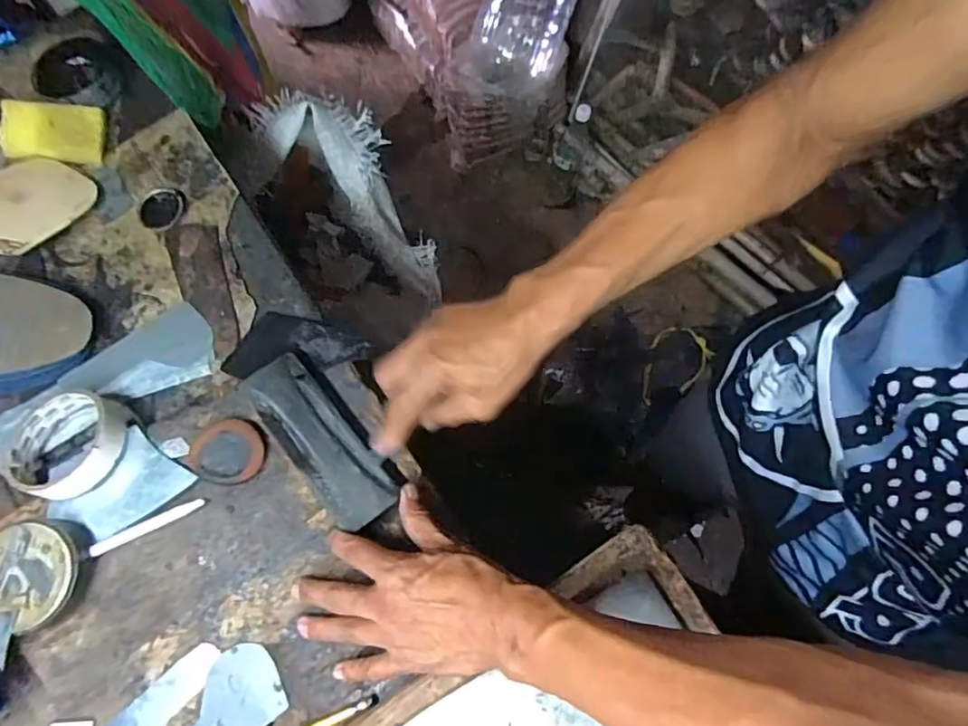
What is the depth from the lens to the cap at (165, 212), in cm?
54.8
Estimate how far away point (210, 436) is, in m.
0.456
